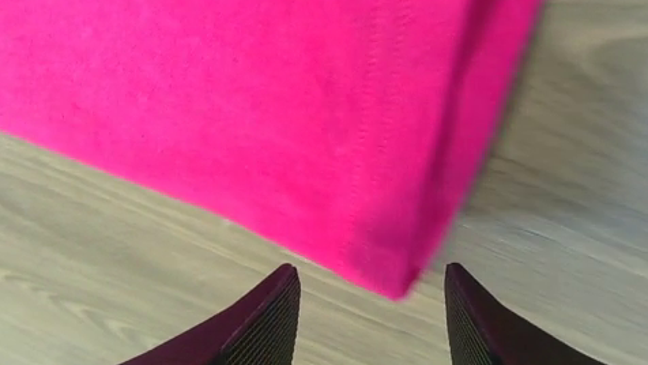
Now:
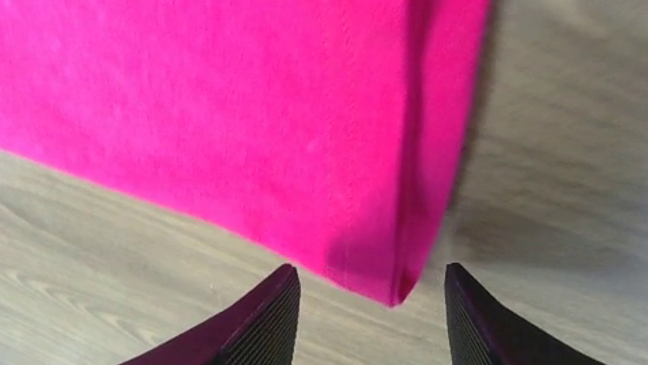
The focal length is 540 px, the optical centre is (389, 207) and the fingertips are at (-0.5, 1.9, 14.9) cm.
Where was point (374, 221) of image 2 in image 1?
[390, 223]
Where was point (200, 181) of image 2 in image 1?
[218, 175]
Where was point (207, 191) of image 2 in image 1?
[223, 185]
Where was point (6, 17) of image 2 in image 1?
[36, 1]
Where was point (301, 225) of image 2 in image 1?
[315, 223]
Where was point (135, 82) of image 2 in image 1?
[167, 76]
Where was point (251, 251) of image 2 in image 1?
[250, 245]
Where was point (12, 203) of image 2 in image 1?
out of view
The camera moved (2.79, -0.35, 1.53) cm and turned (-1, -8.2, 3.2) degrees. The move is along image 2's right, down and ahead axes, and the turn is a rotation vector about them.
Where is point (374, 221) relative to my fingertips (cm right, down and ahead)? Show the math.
Match in image 1: (390, 223)
Lens distortion: small
Corrected for the turn = (390, 223) rotated by (1, 8.2, -3.2) degrees = (468, 211)
Shift in x = 468 - 374 = 94 px
Pixels from centre = 468 - 389 = 79 px
Depth = (focal length * move right - pixels from centre * move ahead) / shift = (540 * 2.79 - 79 * 1.53) / 94 = (1506.6 - 120.87) / 94 = 1385.73 / 94 = 14.7 cm
Right of the camera = (x - centre x) * depth / focal length = (374 - 389) * 14.7 / 540 = -0.4 cm
Down from the camera = (y - centre y) * depth / focal length = (221 - 207) * 14.7 / 540 = 0.4 cm
From the fingertips = (right, down, depth) - fingertips = (-0.4, 0.4, 14.7) - (-0.5, 1.9, 14.9) = (0.1, -1.5, -0.2) cm
Between the fingers? maybe
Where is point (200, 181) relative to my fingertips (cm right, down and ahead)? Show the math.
Match in image 1: (218, 175)
Lens distortion: small
Corrected for the turn = (218, 175) rotated by (1, 8.2, -3.2) degrees = (298, 174)
Shift in x = 298 - 200 = 98 px
Pixels from centre = 298 - 389 = -91 px
Depth = (focal length * move right - pixels from centre * move ahead) / shift = (540 * 2.79 - (-91) * 1.53) / 98 = (1506.6 - (-139.23)) / 98 = 1645.83 / 98 = 16.8 cm
Right of the camera = (x - centre x) * depth / focal length = (200 - 389) * 16.8 / 540 = -5.9 cm
Down from the camera = (y - centre y) * depth / focal length = (181 - 207) * 16.8 / 540 = -0.8 cm
From the fingertips = (right, down, depth) - fingertips = (-5.9, -0.8, 16.8) - (-0.5, 1.9, 14.9) = (-5.4, -2.7, 1.9) cm
Between the fingers? no
